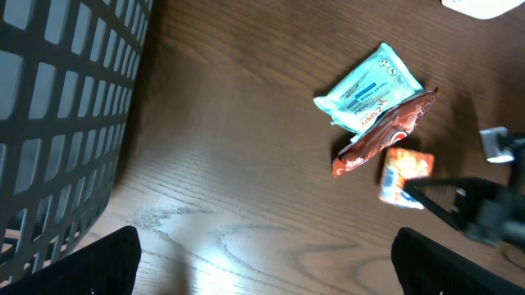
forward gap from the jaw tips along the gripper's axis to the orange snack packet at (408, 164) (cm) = 23.8
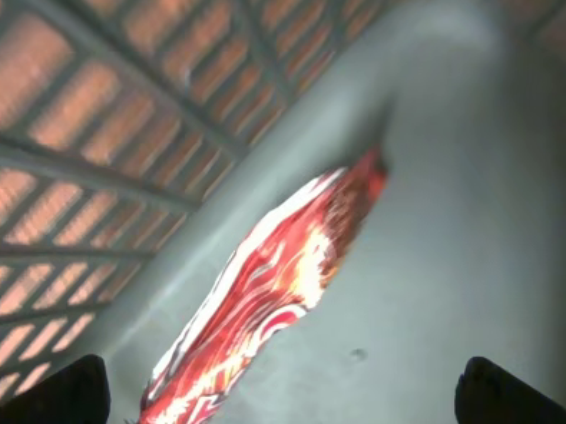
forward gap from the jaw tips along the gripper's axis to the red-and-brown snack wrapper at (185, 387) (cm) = 11.2
